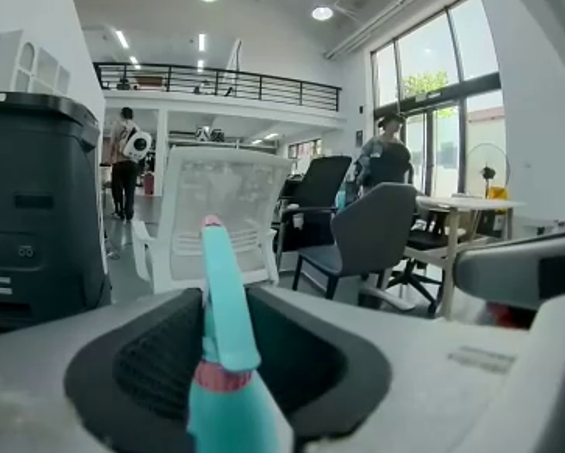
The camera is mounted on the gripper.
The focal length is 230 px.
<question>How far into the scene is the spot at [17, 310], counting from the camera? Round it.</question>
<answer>0.4 meters.</answer>
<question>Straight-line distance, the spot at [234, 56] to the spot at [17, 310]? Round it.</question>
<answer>6.3 meters.</answer>
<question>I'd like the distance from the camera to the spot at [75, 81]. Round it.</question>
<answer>1.7 meters.</answer>
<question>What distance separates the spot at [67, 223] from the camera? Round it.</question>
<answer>0.5 meters.</answer>
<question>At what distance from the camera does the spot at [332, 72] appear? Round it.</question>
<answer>5.5 meters.</answer>
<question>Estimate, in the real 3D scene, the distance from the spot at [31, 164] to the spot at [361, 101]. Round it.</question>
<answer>6.2 meters.</answer>
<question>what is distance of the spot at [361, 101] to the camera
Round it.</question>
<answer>5.2 meters.</answer>
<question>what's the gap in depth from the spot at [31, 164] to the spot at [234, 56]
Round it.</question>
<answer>4.4 meters.</answer>
